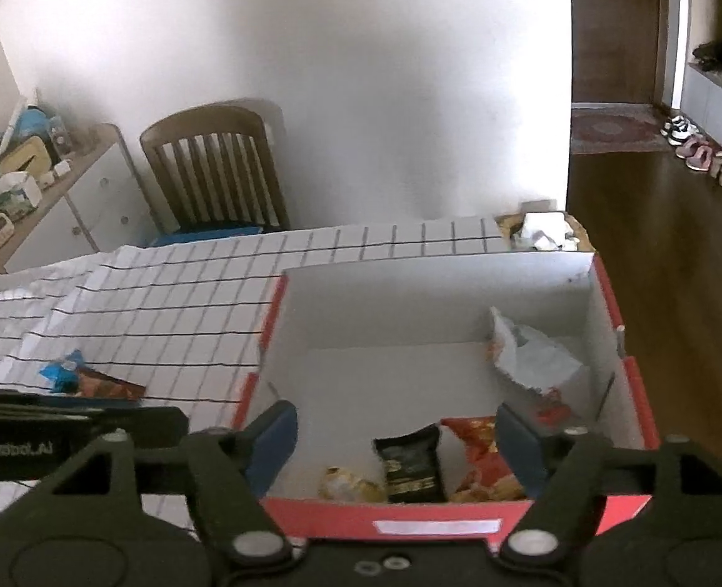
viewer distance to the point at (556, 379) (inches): 13.4
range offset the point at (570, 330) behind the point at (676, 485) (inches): 13.7
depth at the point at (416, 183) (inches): 50.1
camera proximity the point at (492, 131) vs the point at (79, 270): point at (79, 270)
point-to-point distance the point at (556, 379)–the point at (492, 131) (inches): 37.7
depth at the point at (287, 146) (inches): 48.5
